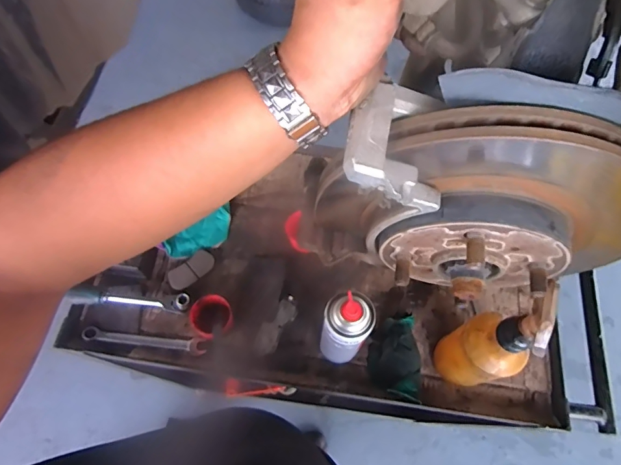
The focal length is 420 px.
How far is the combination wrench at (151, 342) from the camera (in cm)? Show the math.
Opposite edges: (81, 335), (205, 349)
Real span across the view ≈ 21.2 cm
Span in the image = sqrt((205 - 81)^2 + (349 - 335)^2) = 125 px
Distance from the camera = focal length * real span / span in the image = 420 * 21.2 / 125 = 71.2 cm
